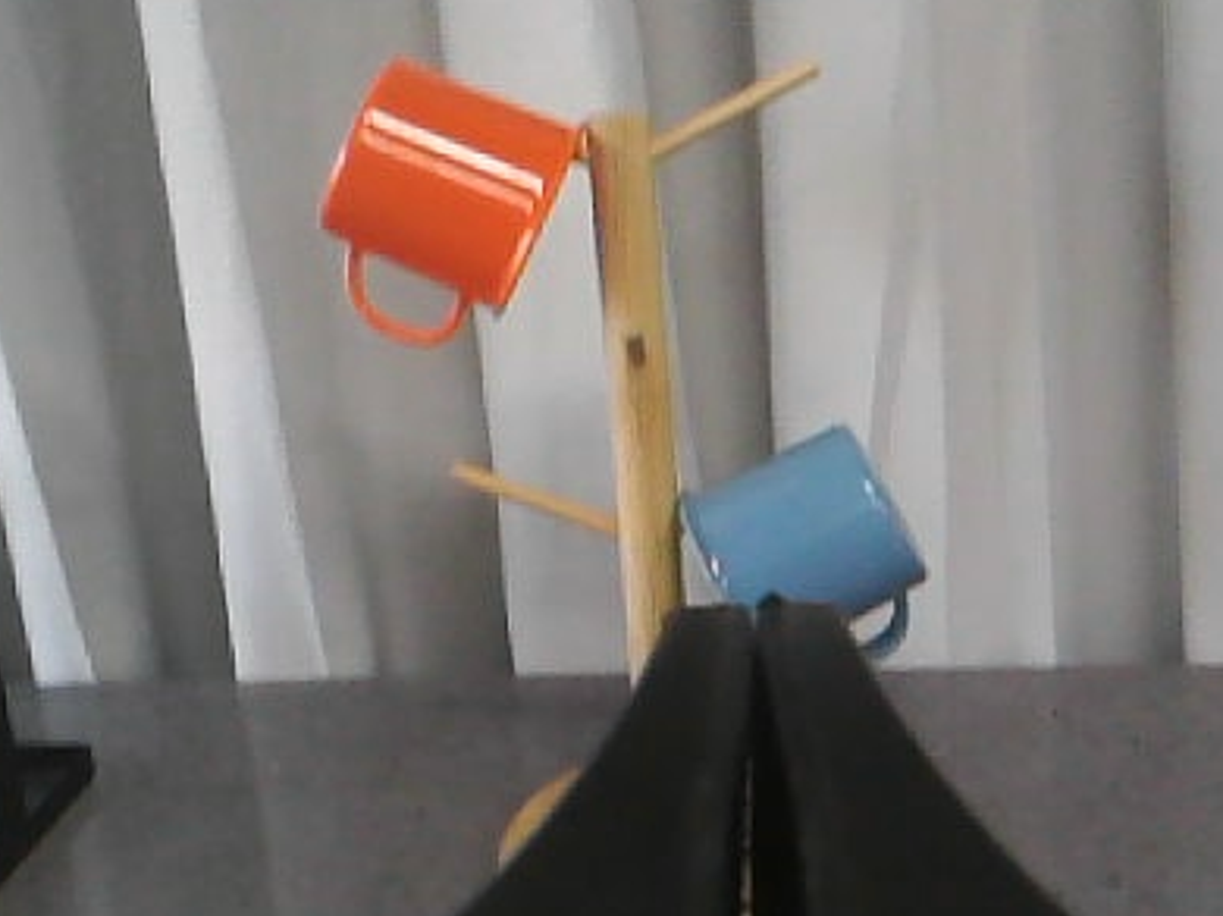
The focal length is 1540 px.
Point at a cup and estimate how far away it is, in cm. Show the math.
Location: (446, 177)
Opposite edges: (335, 164), (529, 253)
Span in the image = √((529 − 335)² + (253 − 164)²) = 213 px
Physical span ≈ 6.8 cm
Depth = focal length × physical span / span in the image = 1540 × 6.8 / 213 = 49.2 cm
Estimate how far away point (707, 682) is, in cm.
9.8
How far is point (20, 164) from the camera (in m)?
0.711
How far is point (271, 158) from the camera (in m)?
0.689
